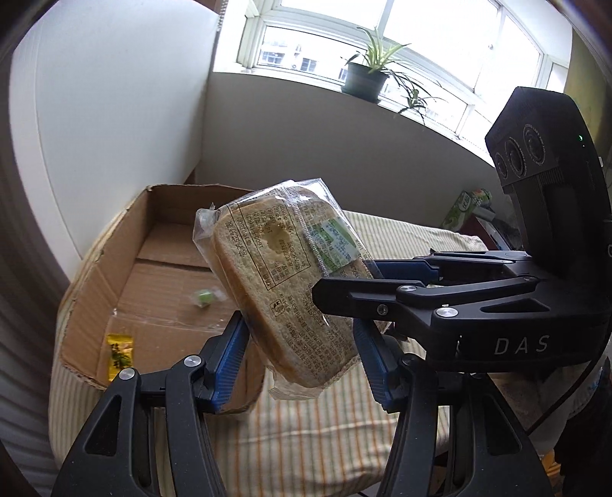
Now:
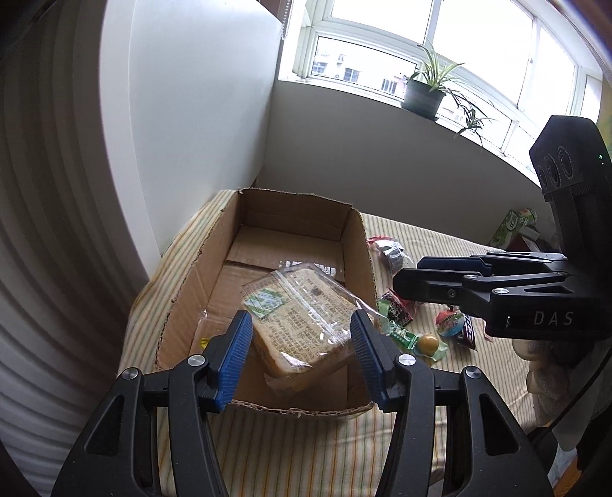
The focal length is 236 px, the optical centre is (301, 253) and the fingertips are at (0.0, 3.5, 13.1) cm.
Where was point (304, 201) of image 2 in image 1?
[212, 192]
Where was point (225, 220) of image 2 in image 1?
[132, 219]
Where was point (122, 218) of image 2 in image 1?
[34, 220]
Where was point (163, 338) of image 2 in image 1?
[67, 334]
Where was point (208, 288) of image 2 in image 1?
[116, 287]
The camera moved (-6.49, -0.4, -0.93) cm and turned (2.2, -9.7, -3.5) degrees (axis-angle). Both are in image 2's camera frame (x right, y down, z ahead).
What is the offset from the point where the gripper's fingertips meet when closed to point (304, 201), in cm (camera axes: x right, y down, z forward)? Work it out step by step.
Match in image 1: (212, 192)
Lens distortion: too large to triangulate
Depth by eye ≈ 30.4 cm
Right of the camera ≈ 0.4 cm
Down from the camera ≈ -6.9 cm
Offset = (right, down, depth) - fingertips = (0.4, -6.9, 30.4) - (0.0, 3.5, 13.1) = (0.4, -10.4, 17.3) cm
Between the fingers? no
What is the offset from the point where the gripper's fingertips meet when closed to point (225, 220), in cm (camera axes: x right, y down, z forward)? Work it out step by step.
Match in image 1: (132, 219)
Lens distortion: too large to triangulate
Depth by eye ≈ 26.0 cm
Right of the camera ≈ -8.7 cm
Down from the camera ≈ -3.8 cm
Offset = (right, down, depth) - fingertips = (-8.7, -3.8, 26.0) - (0.0, 3.5, 13.1) = (-8.7, -7.3, 12.9) cm
Between the fingers? no
